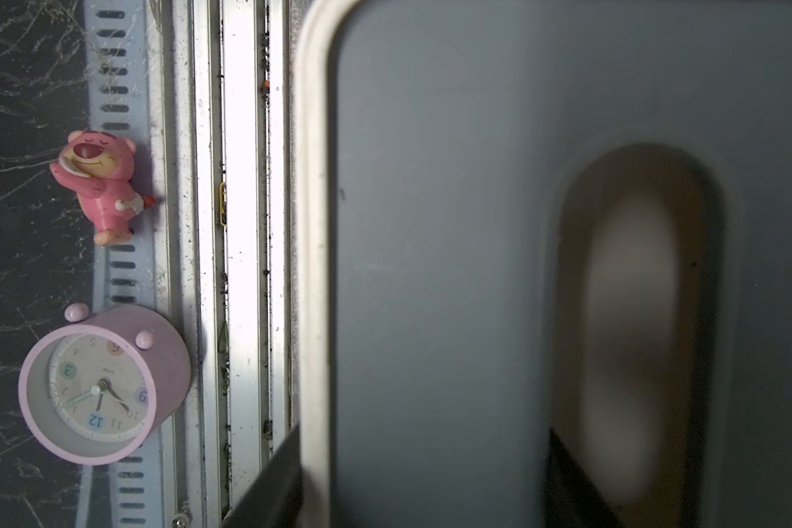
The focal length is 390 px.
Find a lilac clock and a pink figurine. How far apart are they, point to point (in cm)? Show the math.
Lilac clock: at (106, 371), depth ≈ 24.6 cm
Pink figurine: at (94, 166), depth ≈ 22.9 cm
Offset in the image plane ≈ 11.8 cm
Depth offset = 24.6 - 22.9 = 1.7 cm
Distance = √(offset in the image plane² + depth offset²) = √(11.8² + 1.7²) = 11.9 cm
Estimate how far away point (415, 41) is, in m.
0.065
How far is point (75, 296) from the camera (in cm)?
26.6
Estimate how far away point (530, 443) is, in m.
0.074
